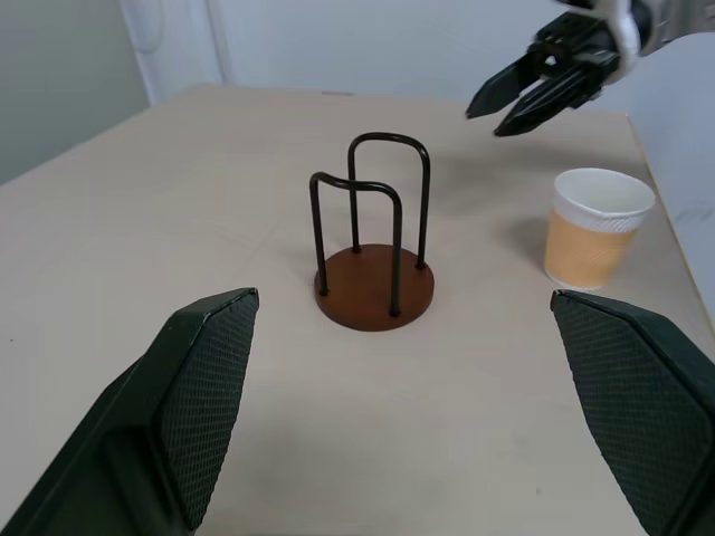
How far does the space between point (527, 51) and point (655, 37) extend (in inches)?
3.59

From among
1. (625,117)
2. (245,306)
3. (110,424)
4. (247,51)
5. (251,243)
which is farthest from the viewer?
(247,51)

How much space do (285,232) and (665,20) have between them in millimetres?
353

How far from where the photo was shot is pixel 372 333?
1.105 ft

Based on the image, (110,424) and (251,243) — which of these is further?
(251,243)

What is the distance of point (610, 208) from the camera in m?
0.343

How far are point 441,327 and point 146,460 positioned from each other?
0.957 feet

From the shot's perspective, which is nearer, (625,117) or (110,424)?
(110,424)

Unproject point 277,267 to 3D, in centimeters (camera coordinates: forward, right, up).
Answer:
(39.8, -7.3, 0.3)

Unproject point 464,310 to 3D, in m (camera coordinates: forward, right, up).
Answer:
(0.347, 0.083, -0.032)

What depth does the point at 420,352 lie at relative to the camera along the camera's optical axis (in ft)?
1.051

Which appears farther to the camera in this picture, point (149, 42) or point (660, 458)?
point (149, 42)

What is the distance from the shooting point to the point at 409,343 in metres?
0.327

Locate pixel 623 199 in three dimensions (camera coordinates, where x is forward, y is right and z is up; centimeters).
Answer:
(33.4, 20.4, 5.5)

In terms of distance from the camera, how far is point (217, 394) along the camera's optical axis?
78 mm

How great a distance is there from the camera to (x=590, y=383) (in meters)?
0.088

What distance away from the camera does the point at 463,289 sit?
0.365 m

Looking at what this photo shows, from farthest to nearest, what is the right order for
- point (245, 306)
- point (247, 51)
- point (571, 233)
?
1. point (247, 51)
2. point (571, 233)
3. point (245, 306)

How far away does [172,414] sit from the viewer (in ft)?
0.207

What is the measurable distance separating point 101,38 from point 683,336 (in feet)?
3.635

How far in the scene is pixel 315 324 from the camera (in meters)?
0.346

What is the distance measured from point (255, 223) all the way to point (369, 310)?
0.179 meters

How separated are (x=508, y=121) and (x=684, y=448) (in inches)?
11.80
